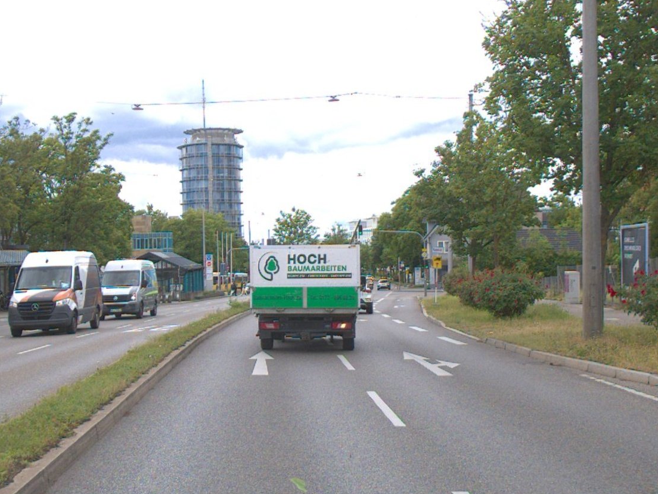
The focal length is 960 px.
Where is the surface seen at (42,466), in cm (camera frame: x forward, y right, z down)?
(684, -208, 151)

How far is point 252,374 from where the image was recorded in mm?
14990

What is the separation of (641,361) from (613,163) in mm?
7610

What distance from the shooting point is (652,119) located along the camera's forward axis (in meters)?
20.4

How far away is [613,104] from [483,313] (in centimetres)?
1331

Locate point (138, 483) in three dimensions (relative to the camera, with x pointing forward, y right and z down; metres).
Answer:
(7.05, -1.42, 1.67)

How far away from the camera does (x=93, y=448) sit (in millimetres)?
8365

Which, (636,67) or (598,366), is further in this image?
(636,67)

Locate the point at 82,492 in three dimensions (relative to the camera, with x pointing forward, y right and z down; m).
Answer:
(6.72, -1.75, 1.66)

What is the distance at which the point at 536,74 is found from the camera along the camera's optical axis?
75.5 feet

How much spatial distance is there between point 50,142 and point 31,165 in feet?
12.0

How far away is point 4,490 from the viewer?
236 inches

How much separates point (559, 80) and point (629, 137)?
1.91 m

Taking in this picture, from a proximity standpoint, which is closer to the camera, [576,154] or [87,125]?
[576,154]

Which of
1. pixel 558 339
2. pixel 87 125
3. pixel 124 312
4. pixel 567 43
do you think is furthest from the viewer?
pixel 87 125

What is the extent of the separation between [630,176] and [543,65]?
2.96 m

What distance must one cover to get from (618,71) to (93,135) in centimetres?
6058

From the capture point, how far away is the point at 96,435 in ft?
28.3

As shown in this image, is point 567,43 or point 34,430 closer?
point 34,430

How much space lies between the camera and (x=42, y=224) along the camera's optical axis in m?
76.7

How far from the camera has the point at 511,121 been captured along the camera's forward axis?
22.2 metres

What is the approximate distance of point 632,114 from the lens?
19.8 metres

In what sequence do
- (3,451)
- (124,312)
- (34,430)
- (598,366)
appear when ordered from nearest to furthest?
(3,451), (34,430), (598,366), (124,312)
